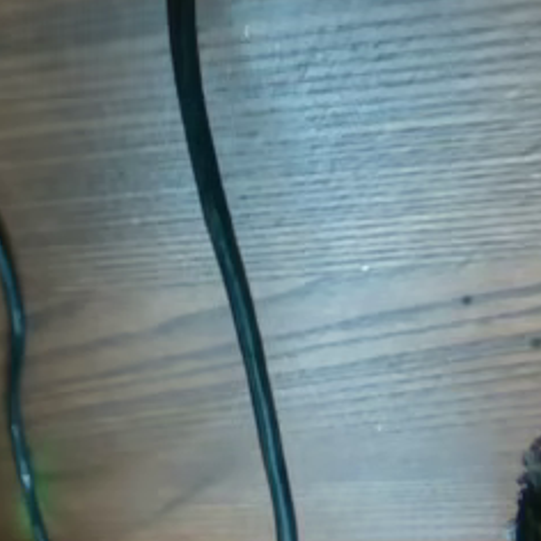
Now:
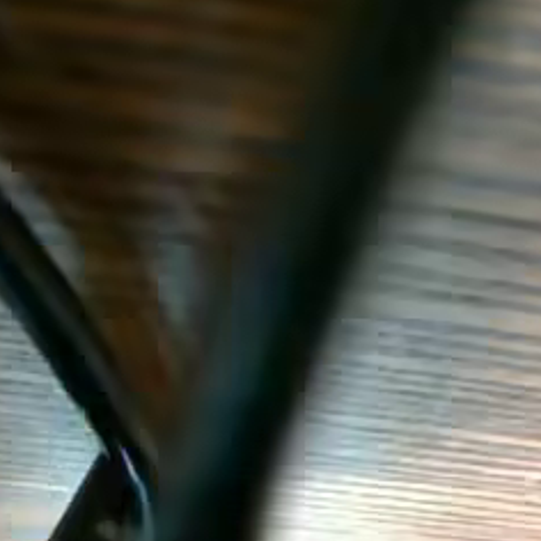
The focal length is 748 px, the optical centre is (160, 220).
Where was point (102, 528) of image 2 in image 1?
on the gripper
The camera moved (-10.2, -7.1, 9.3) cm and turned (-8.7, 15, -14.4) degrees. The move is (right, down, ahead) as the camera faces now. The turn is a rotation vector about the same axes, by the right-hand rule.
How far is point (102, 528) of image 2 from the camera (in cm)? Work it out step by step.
In image 1: it moves with the camera, so can't triangulate
Depth by eye ≈ 7.0 cm
